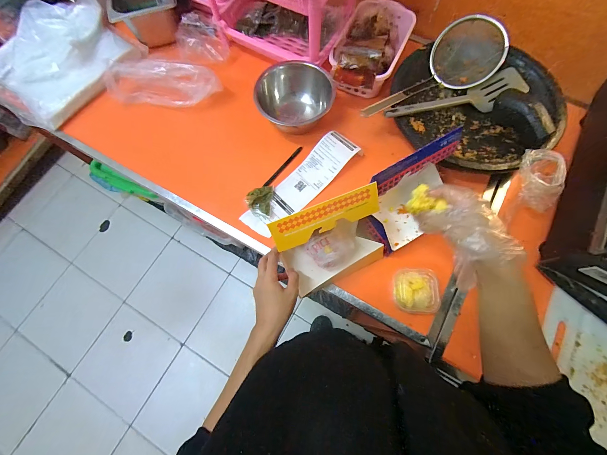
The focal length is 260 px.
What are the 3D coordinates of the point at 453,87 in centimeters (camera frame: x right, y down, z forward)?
(34.1, -31.9, 58.3)

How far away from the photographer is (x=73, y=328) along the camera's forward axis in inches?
51.72

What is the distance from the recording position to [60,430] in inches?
48.58

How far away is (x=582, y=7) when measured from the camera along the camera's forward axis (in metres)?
0.535

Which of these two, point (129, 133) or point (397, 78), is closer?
point (397, 78)

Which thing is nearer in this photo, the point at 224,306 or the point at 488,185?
the point at 488,185

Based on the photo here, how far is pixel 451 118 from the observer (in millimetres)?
561

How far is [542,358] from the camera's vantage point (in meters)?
0.292

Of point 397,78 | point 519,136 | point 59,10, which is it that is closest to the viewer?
point 519,136

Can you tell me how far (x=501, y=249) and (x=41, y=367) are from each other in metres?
1.945

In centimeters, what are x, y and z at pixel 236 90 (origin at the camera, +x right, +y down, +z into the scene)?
(-18.3, -37.3, 69.7)

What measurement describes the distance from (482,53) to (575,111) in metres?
0.259

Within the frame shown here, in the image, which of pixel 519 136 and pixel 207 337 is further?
pixel 207 337

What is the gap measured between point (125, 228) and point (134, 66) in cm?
120.1

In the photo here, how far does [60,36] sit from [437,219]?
0.937 m

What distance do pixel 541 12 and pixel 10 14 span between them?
4.185ft

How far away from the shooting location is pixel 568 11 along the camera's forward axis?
0.554 m

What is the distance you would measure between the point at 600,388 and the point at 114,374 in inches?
69.58

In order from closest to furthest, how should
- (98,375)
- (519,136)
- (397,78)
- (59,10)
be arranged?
1. (519,136)
2. (397,78)
3. (59,10)
4. (98,375)

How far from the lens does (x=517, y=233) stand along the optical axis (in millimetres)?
509

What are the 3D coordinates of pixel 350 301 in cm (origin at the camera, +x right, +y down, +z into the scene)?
(8.9, 13.9, 48.2)

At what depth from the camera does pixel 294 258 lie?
1.696ft

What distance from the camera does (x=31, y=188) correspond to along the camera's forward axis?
1.474 meters
